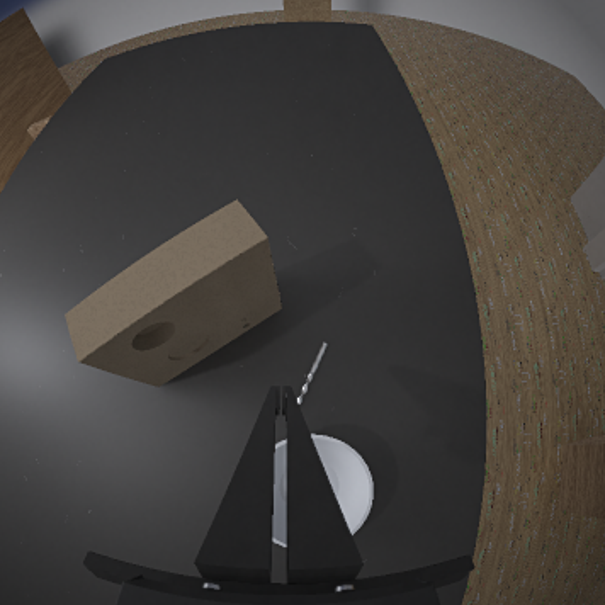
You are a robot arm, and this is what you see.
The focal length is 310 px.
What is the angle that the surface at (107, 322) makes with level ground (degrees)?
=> 0 deg
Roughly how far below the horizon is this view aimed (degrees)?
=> 68 deg
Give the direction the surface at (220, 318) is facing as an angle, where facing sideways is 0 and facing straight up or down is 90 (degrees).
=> 0 deg
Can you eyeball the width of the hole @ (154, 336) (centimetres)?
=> 4 cm
